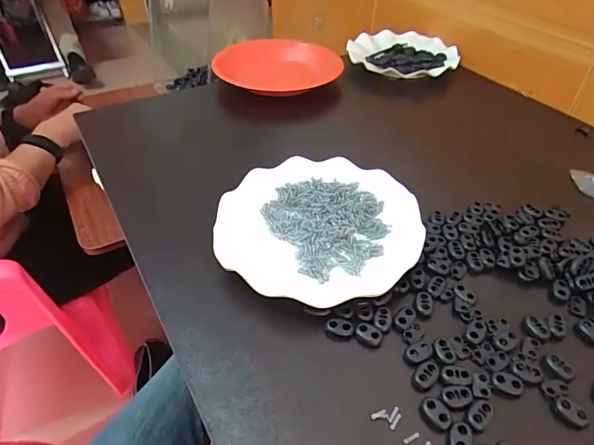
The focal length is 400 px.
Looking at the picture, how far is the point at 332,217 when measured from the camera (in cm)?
37.9

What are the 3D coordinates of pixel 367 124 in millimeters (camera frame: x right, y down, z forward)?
(109, -149, 608)

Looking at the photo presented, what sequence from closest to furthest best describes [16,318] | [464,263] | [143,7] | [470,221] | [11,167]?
[464,263]
[470,221]
[11,167]
[16,318]
[143,7]

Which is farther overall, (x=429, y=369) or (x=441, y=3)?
(x=441, y=3)

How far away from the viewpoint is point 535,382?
0.269m

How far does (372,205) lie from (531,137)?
35.9cm

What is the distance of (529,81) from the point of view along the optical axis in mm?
696

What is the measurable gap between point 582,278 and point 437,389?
168 mm

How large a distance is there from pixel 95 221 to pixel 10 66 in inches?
75.73

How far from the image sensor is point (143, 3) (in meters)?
2.365

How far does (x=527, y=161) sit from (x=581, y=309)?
0.348 m

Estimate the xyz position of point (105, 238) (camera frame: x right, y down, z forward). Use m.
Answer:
(-0.310, 0.026, 0.674)

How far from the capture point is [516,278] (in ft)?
1.107

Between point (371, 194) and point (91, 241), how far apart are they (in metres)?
0.491

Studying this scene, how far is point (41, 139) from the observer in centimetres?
71.2

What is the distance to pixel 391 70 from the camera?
0.619 m

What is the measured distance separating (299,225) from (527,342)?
0.210 m

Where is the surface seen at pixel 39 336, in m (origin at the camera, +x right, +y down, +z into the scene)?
(-0.520, 0.232, 0.844)

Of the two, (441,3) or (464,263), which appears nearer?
(464,263)

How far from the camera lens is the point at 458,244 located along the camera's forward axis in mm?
362

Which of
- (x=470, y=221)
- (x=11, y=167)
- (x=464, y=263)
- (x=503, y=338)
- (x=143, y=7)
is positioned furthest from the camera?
(x=143, y=7)

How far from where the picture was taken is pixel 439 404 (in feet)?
0.849

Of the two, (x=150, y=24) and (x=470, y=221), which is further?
(x=150, y=24)
